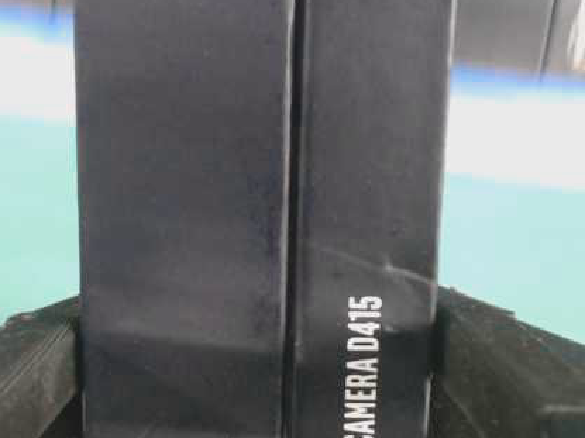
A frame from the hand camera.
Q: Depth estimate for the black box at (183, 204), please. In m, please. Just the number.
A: 0.115
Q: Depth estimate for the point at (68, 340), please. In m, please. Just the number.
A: 0.129
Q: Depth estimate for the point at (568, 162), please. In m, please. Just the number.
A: 0.428
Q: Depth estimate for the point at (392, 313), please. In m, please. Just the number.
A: 0.121
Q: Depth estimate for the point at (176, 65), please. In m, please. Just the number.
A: 0.108
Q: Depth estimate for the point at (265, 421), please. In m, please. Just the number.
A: 0.123
